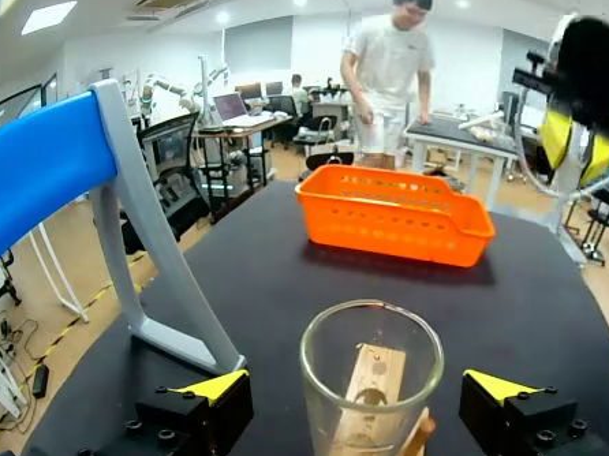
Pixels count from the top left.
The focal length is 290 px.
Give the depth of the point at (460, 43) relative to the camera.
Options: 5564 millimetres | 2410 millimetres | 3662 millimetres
3662 millimetres
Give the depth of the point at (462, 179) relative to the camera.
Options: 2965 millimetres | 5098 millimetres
2965 millimetres
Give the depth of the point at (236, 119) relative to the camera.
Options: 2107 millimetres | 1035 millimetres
2107 millimetres
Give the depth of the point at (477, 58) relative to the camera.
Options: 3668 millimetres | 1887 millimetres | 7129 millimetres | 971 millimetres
3668 millimetres
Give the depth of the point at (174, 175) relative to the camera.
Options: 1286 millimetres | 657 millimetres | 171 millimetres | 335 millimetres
1286 millimetres
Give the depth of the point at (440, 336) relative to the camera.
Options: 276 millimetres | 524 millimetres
276 millimetres
